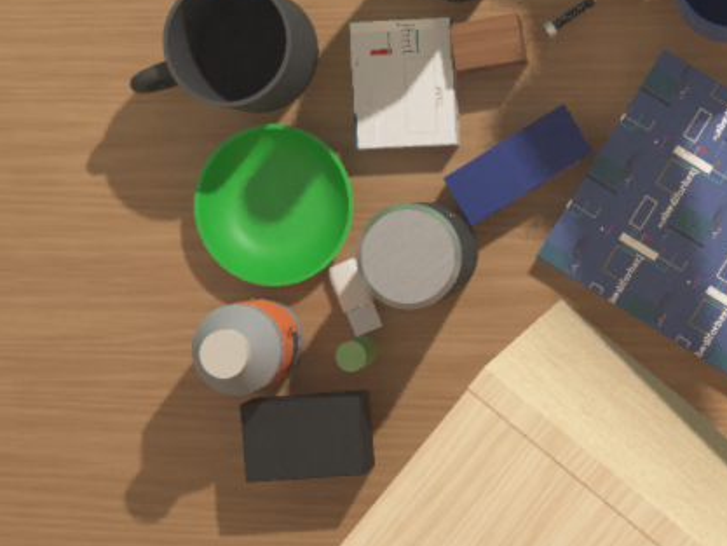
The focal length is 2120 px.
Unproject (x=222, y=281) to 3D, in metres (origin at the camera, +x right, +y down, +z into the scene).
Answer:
(-0.097, 0.006, 1.451)

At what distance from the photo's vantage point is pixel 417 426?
1.43 meters

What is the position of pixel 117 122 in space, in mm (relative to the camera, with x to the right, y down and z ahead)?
(-168, -103, 1457)

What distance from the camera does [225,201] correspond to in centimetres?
144.0

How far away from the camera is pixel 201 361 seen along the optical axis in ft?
4.35

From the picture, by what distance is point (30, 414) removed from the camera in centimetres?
147.4

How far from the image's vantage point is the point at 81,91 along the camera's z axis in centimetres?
146.0

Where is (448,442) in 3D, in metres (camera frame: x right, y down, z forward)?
(0.035, 0.069, 0.858)

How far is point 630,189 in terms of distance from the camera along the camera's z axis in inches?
54.73

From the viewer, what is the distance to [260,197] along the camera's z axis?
1440mm

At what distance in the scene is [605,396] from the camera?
1078 millimetres

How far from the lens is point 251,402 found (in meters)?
1.41
